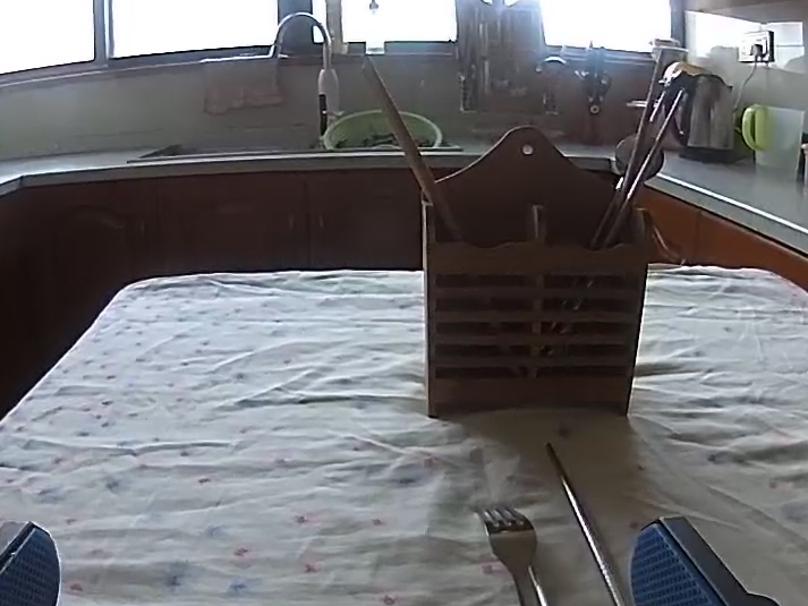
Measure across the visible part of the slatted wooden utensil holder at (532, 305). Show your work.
Real size ≈ 19.6 cm
Opposite edges: (528, 124), (534, 409)
Size in the image = √((534 − 528)² + (409 − 124)²) = 285 px
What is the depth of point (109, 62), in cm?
213.0
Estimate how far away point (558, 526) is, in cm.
33.4
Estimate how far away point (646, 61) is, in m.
2.017
